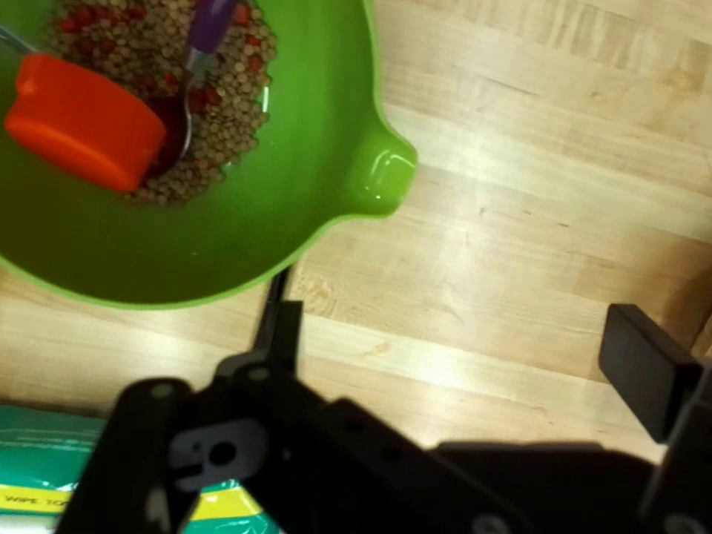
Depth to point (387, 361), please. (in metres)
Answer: 0.345 metres
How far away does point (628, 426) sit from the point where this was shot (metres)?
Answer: 0.370 metres
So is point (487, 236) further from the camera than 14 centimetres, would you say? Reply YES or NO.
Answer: YES
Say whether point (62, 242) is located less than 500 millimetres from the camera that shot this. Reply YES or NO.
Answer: YES
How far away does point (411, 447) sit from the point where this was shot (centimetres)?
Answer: 8.7 centimetres
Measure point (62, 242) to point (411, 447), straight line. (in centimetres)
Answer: 22.6 centimetres
